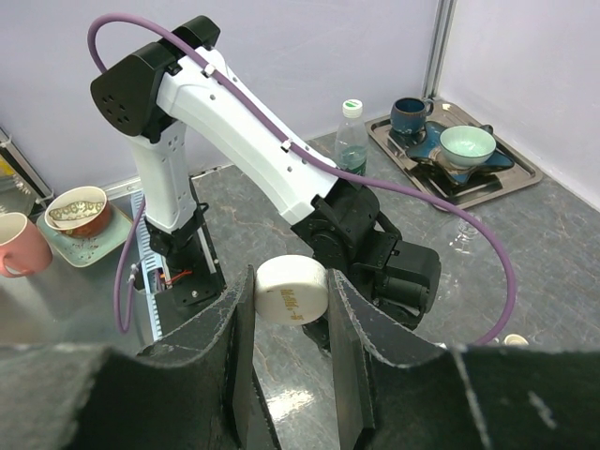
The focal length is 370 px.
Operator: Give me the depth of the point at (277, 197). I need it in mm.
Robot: 357
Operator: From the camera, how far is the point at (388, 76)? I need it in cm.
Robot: 97.4
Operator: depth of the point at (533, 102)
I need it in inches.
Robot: 30.6
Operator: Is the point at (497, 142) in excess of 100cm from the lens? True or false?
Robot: False
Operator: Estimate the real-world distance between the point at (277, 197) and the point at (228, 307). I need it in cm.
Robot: 26.0
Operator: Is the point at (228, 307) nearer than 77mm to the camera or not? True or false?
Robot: False
